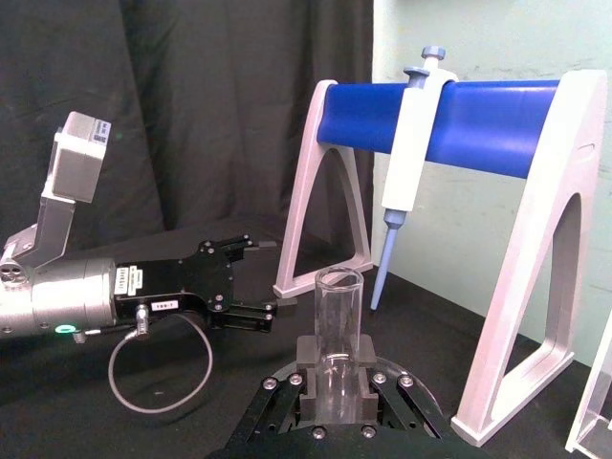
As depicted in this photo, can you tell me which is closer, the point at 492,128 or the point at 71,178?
the point at 71,178

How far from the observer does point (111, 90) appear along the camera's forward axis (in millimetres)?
606

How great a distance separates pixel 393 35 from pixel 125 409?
807 millimetres

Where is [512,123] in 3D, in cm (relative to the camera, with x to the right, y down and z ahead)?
(15.2, -7.9, 27.6)

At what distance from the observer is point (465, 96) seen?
306 mm

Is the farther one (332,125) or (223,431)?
(332,125)

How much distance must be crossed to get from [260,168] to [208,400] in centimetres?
52.7

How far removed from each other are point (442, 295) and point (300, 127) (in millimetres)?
503

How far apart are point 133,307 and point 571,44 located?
2.241 feet

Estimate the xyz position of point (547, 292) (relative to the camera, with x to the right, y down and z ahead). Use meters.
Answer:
(0.446, 0.114, 0.688)

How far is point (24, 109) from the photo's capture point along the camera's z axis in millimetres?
560

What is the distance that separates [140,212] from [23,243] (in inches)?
18.05

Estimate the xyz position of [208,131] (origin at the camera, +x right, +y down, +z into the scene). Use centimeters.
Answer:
(-18.6, -19.1, 72.5)

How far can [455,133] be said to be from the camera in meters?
0.31

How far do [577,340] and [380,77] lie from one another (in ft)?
2.14

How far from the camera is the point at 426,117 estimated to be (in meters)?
0.31

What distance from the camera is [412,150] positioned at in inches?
12.46

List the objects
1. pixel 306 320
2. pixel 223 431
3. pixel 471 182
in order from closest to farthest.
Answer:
pixel 223 431 → pixel 306 320 → pixel 471 182

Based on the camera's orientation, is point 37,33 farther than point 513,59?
No

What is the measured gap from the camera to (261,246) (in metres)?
0.38

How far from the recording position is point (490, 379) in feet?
0.93

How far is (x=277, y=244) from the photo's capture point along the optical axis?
2.221 feet

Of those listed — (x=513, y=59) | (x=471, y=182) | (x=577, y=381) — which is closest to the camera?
(x=577, y=381)
